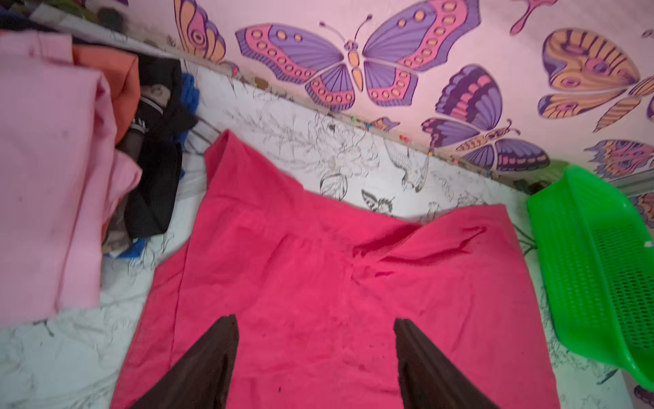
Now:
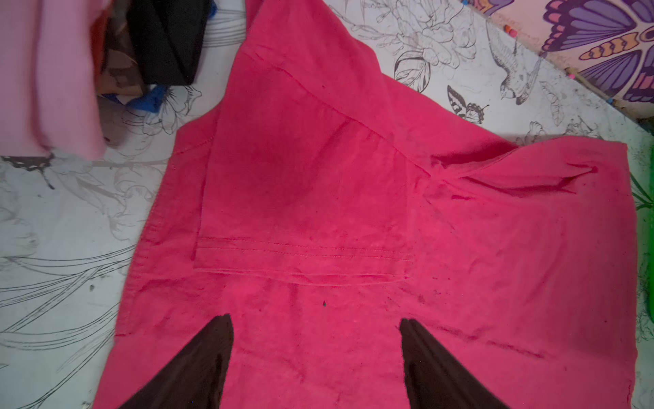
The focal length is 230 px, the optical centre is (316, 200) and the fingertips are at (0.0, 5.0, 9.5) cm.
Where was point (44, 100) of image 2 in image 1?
[65, 284]
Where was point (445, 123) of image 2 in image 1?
[361, 220]
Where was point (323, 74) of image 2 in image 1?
[264, 205]
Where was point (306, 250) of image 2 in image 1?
[261, 346]
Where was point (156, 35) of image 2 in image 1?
[141, 209]
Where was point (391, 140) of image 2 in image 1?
[319, 243]
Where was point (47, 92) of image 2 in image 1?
[68, 279]
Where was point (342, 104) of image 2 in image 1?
[280, 224]
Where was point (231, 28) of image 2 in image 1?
[196, 182]
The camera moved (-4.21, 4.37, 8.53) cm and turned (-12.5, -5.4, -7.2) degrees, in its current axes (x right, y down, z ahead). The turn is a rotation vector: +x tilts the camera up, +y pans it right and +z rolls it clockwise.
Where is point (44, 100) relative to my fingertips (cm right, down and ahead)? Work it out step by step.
Same point in image 1: (65, 284)
Lens distortion: small, but non-square pixels can throw off triangulation
Depth ≈ 11.4 cm
Right of the camera ≈ -13.6 cm
Down from the camera ≈ -4.7 cm
From the fingertips = (right, down, depth) − fingertips = (-13.6, -4.7, 11.4) − (0.0, 5.0, 9.5) = (-13.6, -9.7, 1.9) cm
Would closing now pinch that exact spot? no
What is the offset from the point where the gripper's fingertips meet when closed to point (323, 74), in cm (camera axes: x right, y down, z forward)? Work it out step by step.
Same point in image 1: (264, 205)
Lens distortion: small, but non-square pixels can throw off triangulation
Depth ≈ 22.0 cm
Right of the camera ≈ 0.7 cm
Down from the camera ≈ -11.3 cm
From the fingertips = (right, down, depth) − fingertips = (0.7, -11.3, 22.0) − (0.0, 5.0, 9.5) = (0.7, -16.3, 12.5) cm
Would closing now pinch that exact spot? no
